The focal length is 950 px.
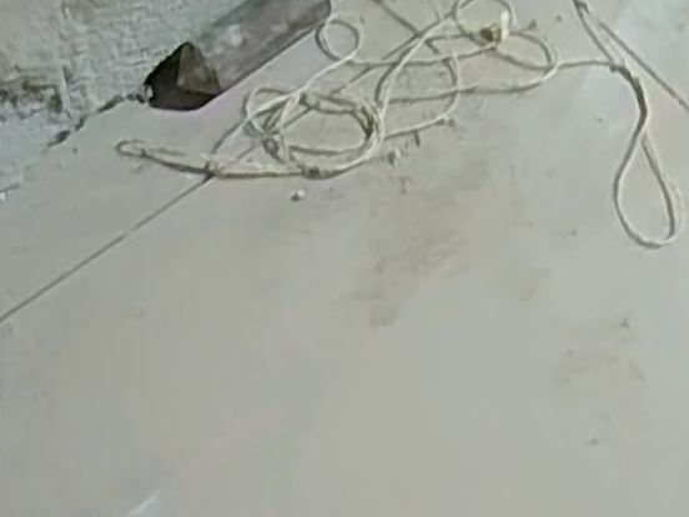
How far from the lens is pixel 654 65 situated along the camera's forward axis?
40.7 centimetres

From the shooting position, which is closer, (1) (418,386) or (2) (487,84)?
(1) (418,386)

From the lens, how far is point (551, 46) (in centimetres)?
40.7

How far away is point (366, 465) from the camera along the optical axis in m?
0.34

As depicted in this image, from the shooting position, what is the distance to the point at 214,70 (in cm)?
36.9

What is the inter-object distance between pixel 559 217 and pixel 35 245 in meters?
0.21

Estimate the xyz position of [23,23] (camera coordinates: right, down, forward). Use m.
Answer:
(-0.107, -0.078, 0.310)

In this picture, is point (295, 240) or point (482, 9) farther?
point (482, 9)

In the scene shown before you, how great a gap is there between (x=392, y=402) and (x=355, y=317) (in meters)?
0.03

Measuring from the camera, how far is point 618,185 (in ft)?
1.28

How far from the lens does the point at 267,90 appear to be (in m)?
0.39

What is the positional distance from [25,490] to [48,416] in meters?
0.03

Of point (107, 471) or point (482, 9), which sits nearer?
point (107, 471)

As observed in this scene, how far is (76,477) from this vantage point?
0.33 meters

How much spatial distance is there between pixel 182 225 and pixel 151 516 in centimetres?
10.9

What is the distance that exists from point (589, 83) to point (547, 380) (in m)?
0.13

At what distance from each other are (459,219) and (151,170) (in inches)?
4.88

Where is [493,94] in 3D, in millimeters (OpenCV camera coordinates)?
(62, -68, 398)

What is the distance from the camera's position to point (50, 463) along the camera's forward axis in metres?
0.34

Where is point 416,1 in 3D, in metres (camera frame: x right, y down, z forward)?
(0.030, -0.110, 0.408)

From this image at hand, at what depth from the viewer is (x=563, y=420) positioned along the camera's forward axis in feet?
1.17
